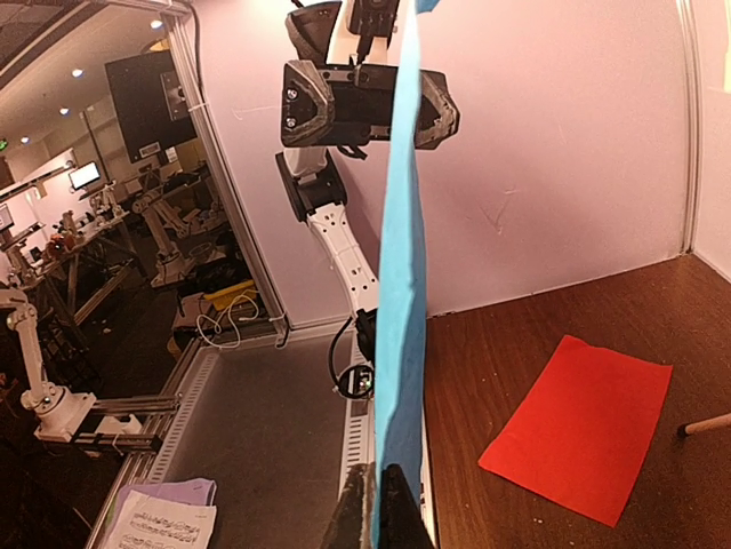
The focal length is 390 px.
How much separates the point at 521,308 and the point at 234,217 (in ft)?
1.988

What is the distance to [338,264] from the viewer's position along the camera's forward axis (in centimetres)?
60.2

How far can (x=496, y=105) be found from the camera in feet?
2.128

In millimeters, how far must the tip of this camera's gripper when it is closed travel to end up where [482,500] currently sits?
429

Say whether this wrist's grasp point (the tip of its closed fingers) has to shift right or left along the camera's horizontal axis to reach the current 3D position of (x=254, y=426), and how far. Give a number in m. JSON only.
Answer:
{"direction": "left", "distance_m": 0.209}

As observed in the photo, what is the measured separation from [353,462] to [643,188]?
31.58 inches

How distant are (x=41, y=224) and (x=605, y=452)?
4.230 metres

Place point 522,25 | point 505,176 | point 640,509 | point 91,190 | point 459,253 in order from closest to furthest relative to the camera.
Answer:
point 640,509
point 522,25
point 505,176
point 459,253
point 91,190

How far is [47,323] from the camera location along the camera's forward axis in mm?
2255

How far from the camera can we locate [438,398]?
59.9cm

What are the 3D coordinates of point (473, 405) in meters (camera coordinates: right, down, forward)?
(0.159, 0.208, 0.566)

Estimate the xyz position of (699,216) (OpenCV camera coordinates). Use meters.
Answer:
(0.784, -0.130, 0.687)

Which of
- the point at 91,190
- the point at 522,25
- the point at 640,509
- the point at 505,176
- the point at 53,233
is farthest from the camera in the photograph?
the point at 91,190

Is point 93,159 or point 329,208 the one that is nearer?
point 329,208

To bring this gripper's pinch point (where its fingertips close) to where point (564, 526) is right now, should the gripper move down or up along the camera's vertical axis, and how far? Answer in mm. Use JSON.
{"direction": "down", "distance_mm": 249}

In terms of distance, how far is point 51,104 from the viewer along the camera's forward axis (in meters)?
2.921

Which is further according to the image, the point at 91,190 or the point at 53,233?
the point at 91,190

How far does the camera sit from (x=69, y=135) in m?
3.181

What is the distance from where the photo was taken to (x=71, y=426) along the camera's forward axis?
0.655 meters

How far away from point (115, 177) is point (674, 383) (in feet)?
15.324

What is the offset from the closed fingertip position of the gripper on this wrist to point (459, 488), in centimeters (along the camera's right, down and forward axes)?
(11.5, 23.1, 35.4)

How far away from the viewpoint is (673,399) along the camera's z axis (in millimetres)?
437

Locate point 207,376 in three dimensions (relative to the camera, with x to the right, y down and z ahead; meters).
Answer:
(-0.365, 0.234, 0.790)

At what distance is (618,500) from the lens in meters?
0.351

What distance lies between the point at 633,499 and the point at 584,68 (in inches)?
28.37

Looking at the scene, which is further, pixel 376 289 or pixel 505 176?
pixel 505 176

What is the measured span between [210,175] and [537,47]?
699 mm
